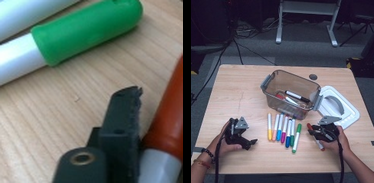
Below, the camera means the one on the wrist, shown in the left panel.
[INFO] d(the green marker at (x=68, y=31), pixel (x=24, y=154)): 51 millimeters
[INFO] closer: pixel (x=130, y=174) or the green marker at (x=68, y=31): pixel (x=130, y=174)
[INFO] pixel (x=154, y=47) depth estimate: 127 millimeters
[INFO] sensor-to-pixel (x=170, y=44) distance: 126 millimeters
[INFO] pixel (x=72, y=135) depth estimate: 116 millimeters
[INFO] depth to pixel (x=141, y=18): 125 millimeters
